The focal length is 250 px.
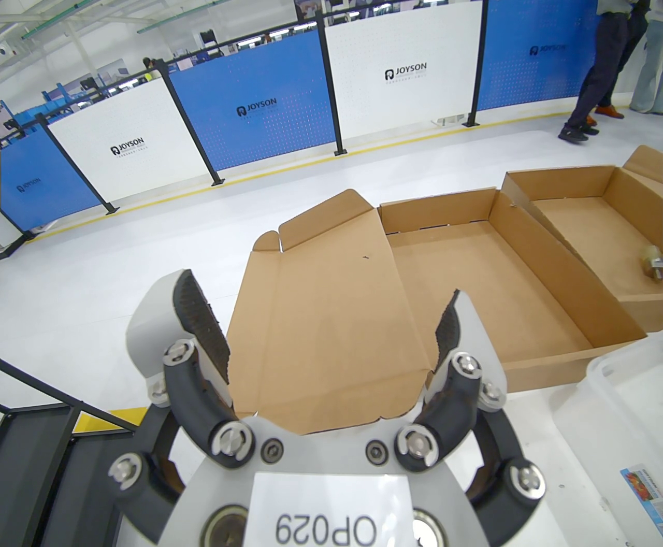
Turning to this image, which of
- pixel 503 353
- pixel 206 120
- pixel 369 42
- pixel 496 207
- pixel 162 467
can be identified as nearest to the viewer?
pixel 162 467

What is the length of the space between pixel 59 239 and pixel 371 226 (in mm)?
3824

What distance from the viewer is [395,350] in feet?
0.836

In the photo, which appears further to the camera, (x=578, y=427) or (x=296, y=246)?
(x=296, y=246)

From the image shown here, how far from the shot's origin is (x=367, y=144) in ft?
8.843

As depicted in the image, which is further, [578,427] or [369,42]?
[369,42]

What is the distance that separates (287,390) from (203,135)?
305.1cm

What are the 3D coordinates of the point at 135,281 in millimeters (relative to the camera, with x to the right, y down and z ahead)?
(-1352, 18, 1764)

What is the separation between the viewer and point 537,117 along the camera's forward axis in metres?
2.359

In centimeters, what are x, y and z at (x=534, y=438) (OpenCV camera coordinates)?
(20.8, 15.5, 22.3)

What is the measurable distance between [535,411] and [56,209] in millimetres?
4333

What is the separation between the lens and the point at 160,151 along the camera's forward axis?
8.507ft

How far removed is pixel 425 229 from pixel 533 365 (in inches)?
12.18

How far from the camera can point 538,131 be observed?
214.5cm

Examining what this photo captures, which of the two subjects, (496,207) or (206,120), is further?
(206,120)

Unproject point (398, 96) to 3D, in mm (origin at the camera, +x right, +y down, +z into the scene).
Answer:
(770, -1802, 2380)

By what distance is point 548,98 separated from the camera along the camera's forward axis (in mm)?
2378

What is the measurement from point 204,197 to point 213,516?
9.763ft

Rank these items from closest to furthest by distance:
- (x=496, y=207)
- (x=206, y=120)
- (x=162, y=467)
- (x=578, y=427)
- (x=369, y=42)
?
1. (x=162, y=467)
2. (x=578, y=427)
3. (x=496, y=207)
4. (x=369, y=42)
5. (x=206, y=120)

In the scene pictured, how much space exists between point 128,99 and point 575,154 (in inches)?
155.55

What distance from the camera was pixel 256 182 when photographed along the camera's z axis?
8.501 ft

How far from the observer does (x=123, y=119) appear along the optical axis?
2321 mm

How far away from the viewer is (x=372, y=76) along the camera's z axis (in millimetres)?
2253
